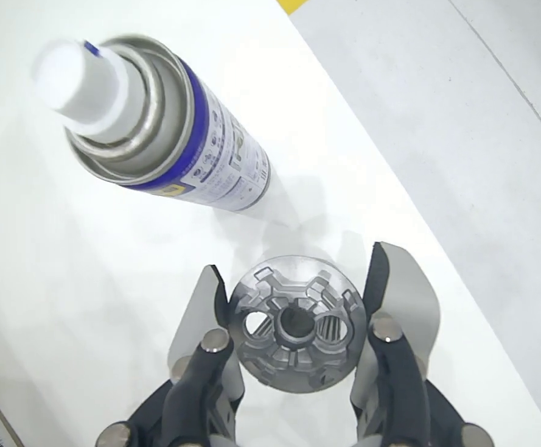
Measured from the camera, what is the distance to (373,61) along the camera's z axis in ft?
2.405

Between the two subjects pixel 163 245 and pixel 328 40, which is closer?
pixel 163 245

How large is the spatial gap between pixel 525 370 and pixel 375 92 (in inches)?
31.82

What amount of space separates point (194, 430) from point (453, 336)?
0.156 metres

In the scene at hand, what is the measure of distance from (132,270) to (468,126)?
785mm

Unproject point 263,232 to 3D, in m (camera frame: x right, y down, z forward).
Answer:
(-0.005, 0.008, 0.183)

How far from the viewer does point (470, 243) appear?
0.663 meters

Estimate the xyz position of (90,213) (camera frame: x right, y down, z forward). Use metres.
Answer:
(-0.120, -0.005, 0.211)

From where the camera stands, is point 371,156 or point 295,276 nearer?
point 295,276

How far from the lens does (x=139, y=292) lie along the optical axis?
0.665ft

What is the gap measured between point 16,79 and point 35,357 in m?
0.202

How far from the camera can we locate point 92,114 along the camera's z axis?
78 millimetres

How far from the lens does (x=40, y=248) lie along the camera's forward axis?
8.71 inches

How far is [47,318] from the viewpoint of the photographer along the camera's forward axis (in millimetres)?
221

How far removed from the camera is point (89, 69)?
72 mm

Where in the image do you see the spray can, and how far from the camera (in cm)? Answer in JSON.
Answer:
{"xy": [171, 126], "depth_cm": 8.6}

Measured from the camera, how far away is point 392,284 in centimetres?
8.7
